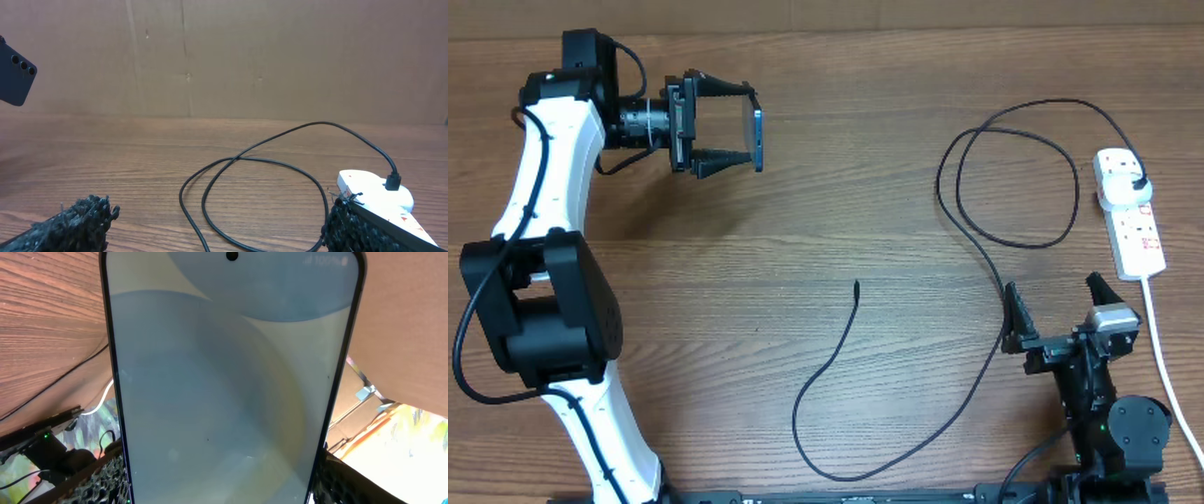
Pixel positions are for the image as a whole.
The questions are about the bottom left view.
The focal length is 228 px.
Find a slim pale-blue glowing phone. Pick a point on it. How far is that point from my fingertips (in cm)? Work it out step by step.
Where the fingertips would meet: at (222, 459), depth: about 9.5 cm
Slim pale-blue glowing phone: at (224, 392), depth: about 7.7 cm
Forward = object depth - fingertip depth = 7.7 - 9.5 = -1.8 cm
Right of the fingertips: about 0.1 cm
Down from the fingertips: about -2.9 cm
Total distance = sqrt(forward^2 + right^2 + down^2) = sqrt((-1.8)^2 + 0.1^2 + (-2.9)^2) = 3.4 cm
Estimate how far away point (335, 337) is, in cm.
6.9
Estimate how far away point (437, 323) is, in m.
0.419
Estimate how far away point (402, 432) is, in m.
0.997
